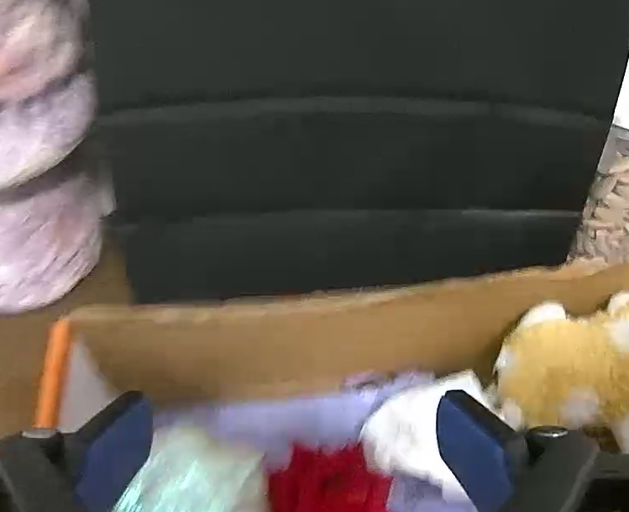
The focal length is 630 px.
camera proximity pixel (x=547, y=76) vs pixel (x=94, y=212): pixel (x=547, y=76)
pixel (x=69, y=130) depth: 28.7cm
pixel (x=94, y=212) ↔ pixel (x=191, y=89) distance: 12.8cm
